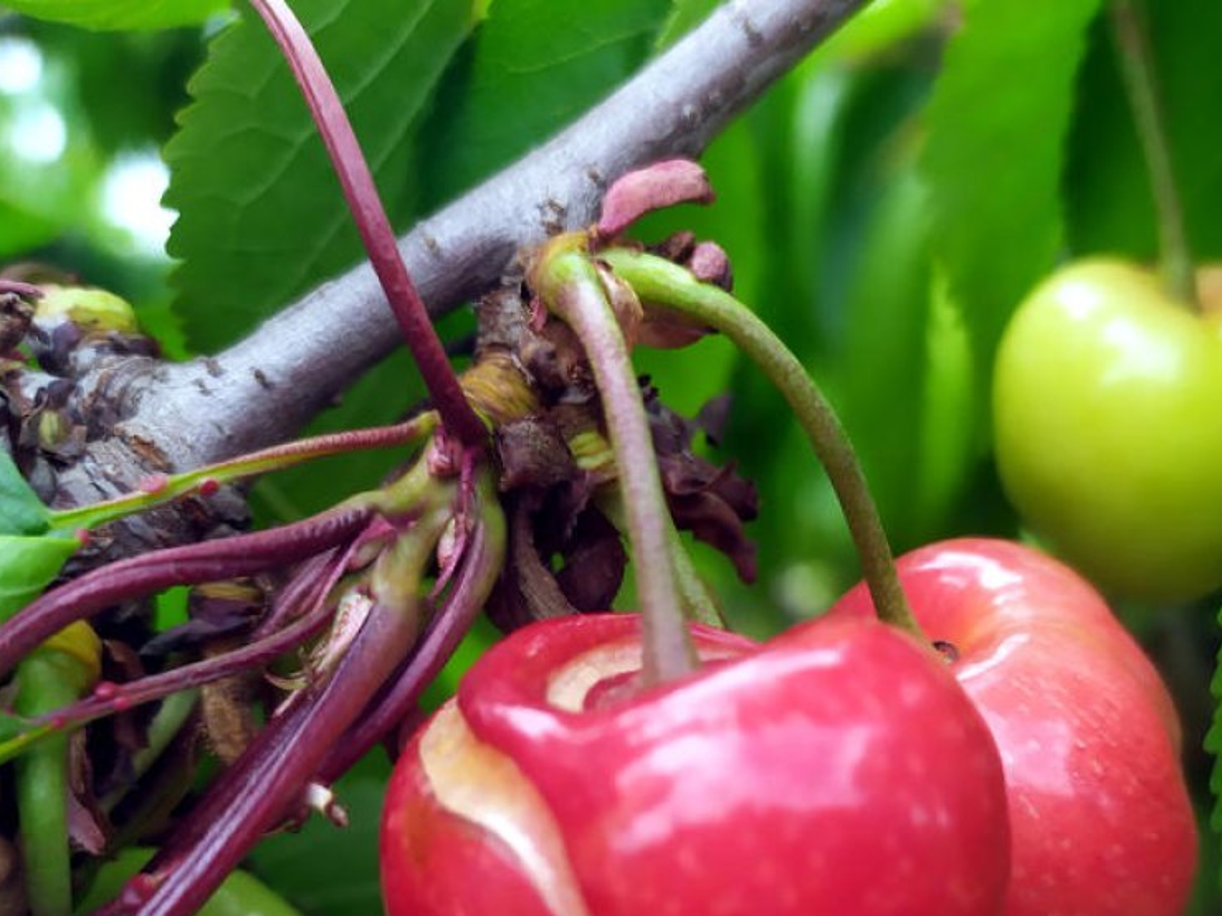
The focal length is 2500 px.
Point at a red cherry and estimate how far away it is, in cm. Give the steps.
Position in the image: (696, 872)
Edges: (386, 878), (1006, 860)
Size in the image = sqrt((1006 - 386)**2 + (878 - 860)**2) = 620 px
True size ~ 2.3 cm
Distance from the camera = focal length * true size / size in the image = 2500 * 2.3 / 620 = 9.3 cm
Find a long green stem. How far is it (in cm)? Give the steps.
Position in the image: (630, 455)
Edges: (571, 248), (682, 673)
Size in the image = sqrt((682 - 571)**2 + (673 - 248)**2) = 439 px
True size ~ 1.8 cm
Distance from the camera = focal length * true size / size in the image = 2500 * 1.8 / 439 = 10.3 cm
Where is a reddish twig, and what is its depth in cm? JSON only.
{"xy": [141, 586], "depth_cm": 10.2}
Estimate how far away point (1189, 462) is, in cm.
15.1
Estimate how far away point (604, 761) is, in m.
0.090
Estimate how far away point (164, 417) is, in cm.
11.7
